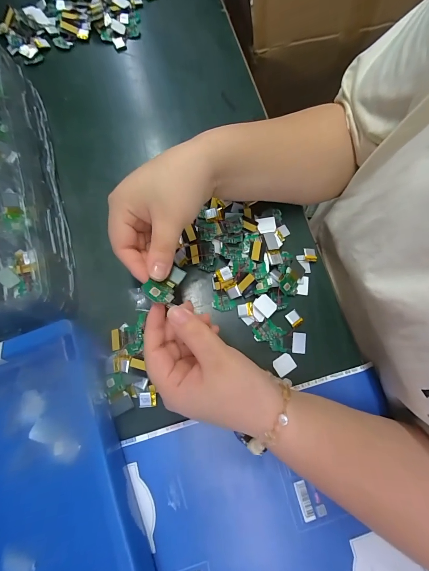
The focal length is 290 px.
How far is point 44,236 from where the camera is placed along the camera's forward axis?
28.6 cm

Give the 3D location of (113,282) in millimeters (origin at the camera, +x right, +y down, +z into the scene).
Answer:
(-113, -4, 327)

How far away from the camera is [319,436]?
22.4 centimetres

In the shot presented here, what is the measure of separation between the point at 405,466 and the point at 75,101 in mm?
534

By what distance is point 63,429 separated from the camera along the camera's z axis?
26.8 cm

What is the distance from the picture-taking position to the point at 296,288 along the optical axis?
32.5cm

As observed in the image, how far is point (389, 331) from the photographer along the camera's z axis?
23.8cm

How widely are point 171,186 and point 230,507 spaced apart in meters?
0.298

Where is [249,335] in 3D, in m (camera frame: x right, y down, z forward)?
(0.038, 0.055, 0.313)

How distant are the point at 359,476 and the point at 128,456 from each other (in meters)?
0.201

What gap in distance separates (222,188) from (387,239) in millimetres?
146

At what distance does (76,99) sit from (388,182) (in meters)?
0.400

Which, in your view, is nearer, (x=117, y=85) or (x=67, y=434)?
(x=67, y=434)

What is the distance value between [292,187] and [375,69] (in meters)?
0.120

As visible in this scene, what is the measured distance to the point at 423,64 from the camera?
218mm

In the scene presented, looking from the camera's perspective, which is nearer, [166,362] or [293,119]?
[166,362]

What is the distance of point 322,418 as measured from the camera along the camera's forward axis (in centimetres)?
22.9

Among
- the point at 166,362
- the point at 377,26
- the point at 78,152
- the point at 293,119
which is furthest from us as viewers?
the point at 377,26

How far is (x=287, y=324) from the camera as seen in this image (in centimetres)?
31.6

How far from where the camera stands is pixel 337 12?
0.449 m

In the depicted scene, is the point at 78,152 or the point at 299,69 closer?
the point at 78,152

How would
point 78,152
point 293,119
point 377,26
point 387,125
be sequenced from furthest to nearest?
point 377,26 > point 78,152 > point 293,119 > point 387,125

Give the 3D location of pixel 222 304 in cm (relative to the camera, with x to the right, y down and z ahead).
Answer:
(0.9, 2.1, 31.8)
